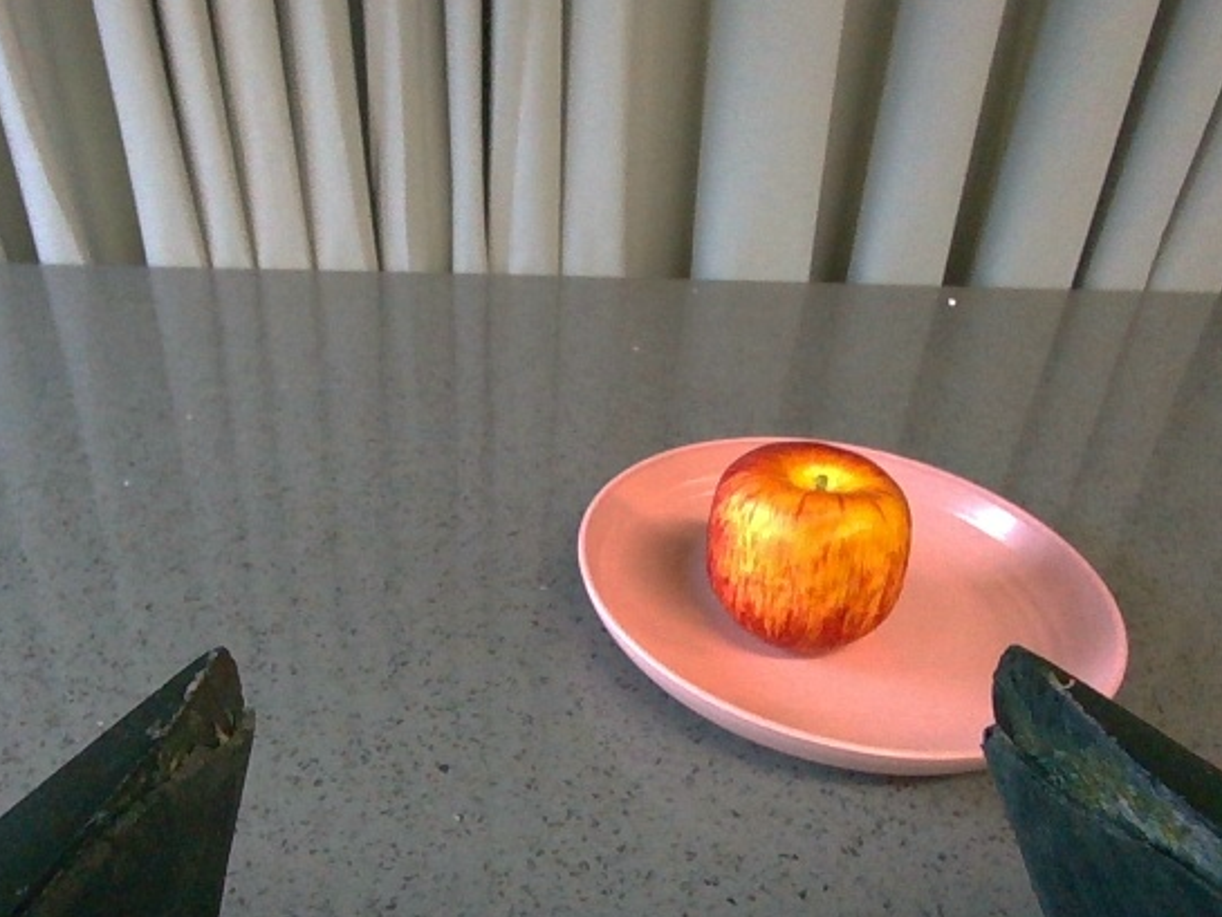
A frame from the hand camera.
> Give your best guess for how wide the apple is. Answer in mm. Leave out the unit.
67
> i need the depth for the apple
Answer in mm. Leave out the unit.
291
> Please tell me the depth of the plate as seen from the camera. Answer in mm. Leave out the unit.
320
